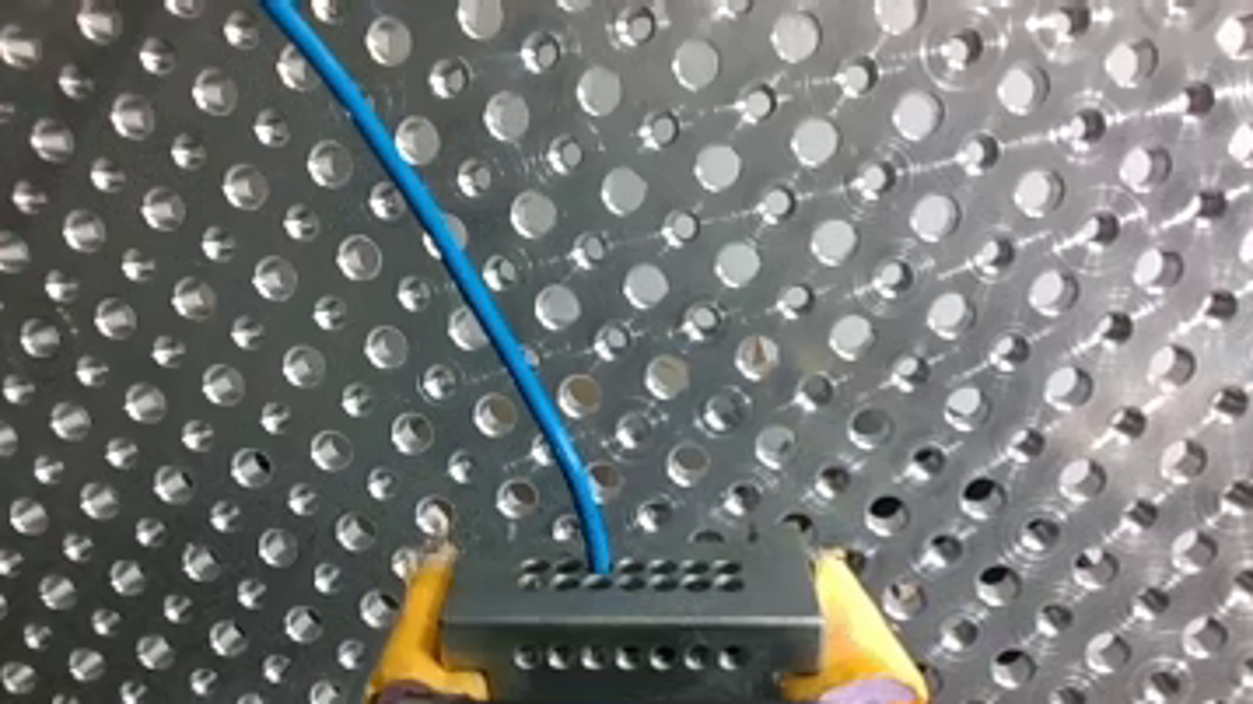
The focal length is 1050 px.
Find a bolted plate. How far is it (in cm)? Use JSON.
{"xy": [911, 246], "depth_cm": 21.6}
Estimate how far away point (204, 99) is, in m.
0.227
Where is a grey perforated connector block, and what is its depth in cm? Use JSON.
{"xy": [684, 628], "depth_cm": 11.6}
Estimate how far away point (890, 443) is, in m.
0.227
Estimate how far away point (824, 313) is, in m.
0.221
